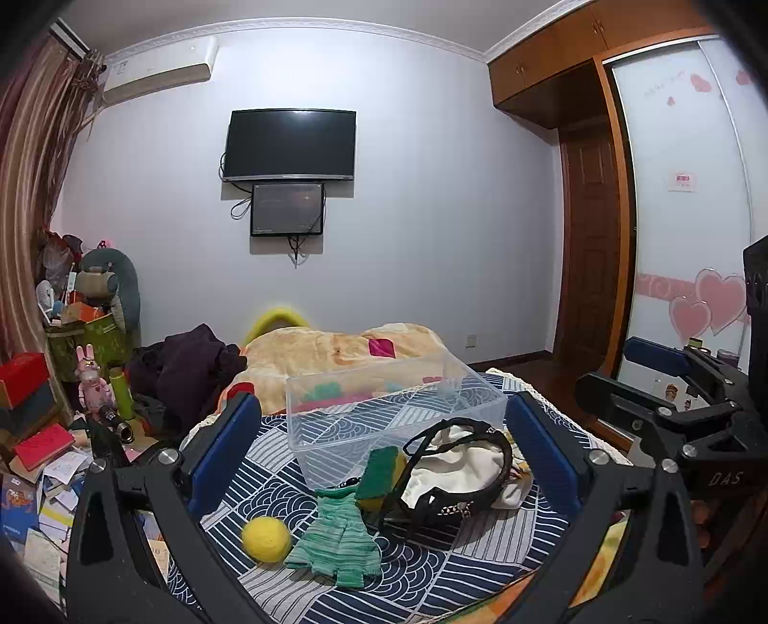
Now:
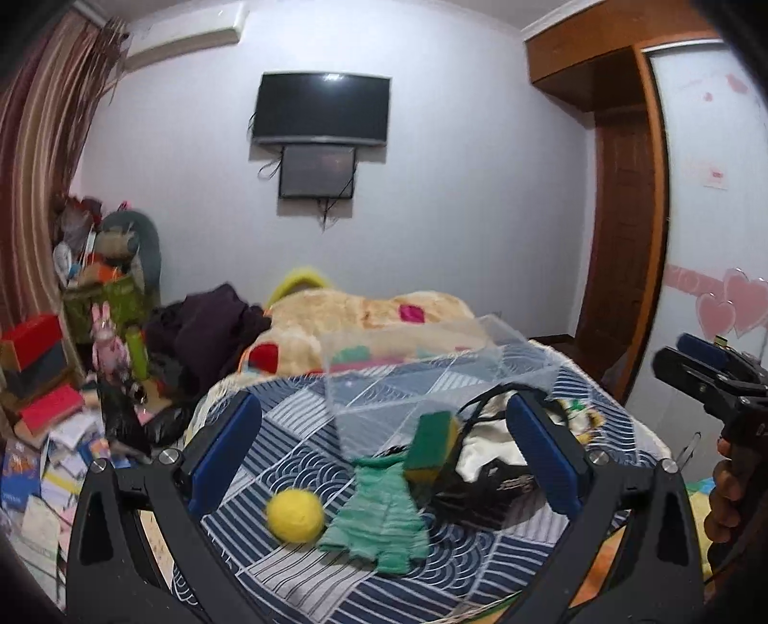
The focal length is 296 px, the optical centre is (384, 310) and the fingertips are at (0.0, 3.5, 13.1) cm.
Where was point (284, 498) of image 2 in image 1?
[256, 525]
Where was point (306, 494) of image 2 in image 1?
[274, 521]
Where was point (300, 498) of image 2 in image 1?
[270, 524]
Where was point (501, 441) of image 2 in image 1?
[446, 471]
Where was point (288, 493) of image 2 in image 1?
[260, 520]
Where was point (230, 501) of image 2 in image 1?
[211, 528]
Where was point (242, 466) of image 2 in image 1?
[224, 496]
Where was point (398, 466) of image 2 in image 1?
[352, 496]
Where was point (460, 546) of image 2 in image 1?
[412, 564]
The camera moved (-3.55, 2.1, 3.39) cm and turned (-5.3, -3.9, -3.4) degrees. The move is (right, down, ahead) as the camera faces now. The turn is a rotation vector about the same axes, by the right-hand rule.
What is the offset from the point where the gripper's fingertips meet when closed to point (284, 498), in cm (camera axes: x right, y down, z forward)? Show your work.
In image 1: (256, 525)
Lens distortion: too large to triangulate
Depth ≈ 18.9 cm
Right of the camera ≈ -7.9 cm
Down from the camera ≈ 14.9 cm
Offset = (right, down, depth) − fingertips = (-7.9, 14.9, 18.9) − (0.0, 3.5, 13.1) = (-7.9, 11.4, 5.8) cm
Between the fingers? no
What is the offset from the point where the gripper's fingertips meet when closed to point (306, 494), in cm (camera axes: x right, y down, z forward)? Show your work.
In image 1: (274, 521)
Lens distortion: too large to triangulate
Depth ≈ 20.0 cm
Right of the camera ≈ -6.4 cm
Down from the camera ≈ 14.9 cm
Offset = (right, down, depth) − fingertips = (-6.4, 14.9, 20.0) − (0.0, 3.5, 13.1) = (-6.4, 11.4, 6.9) cm
Between the fingers? no
